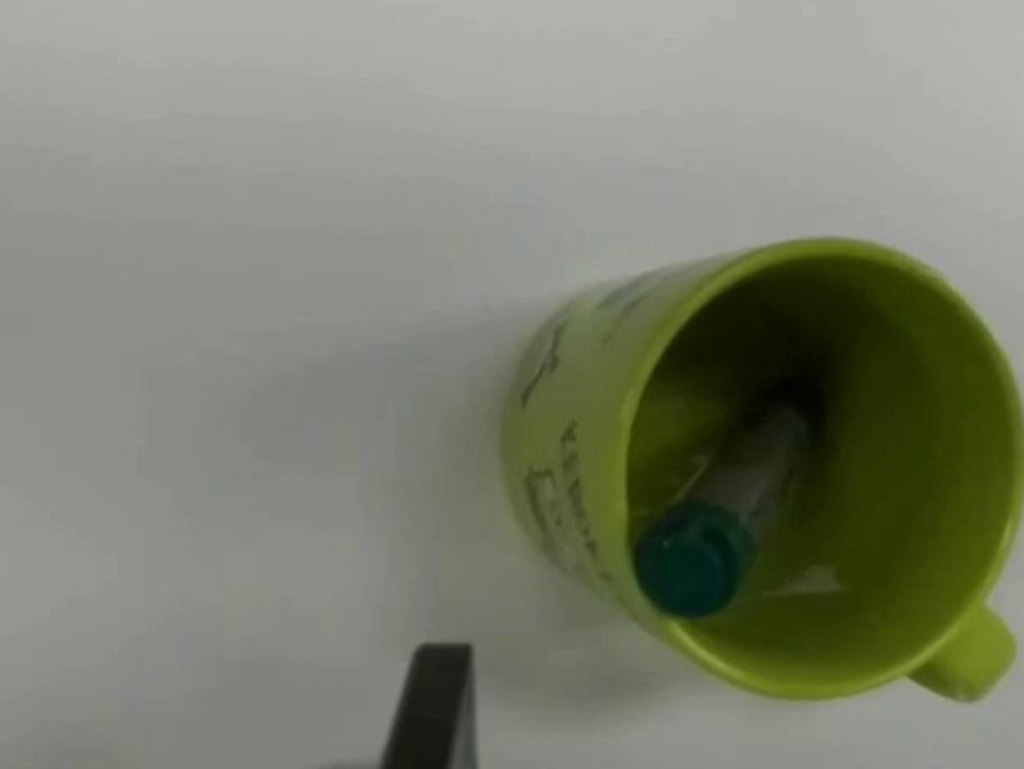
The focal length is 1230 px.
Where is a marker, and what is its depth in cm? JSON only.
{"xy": [697, 551], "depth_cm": 19.6}
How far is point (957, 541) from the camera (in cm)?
22.7
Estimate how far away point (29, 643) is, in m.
0.275
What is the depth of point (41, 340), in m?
0.266
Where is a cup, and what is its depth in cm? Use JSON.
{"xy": [868, 576], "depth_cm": 24.6}
